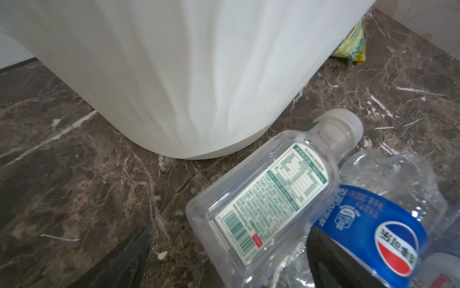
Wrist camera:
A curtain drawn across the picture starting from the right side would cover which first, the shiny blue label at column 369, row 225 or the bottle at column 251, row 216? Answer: The shiny blue label
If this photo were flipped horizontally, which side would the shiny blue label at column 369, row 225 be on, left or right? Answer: Left
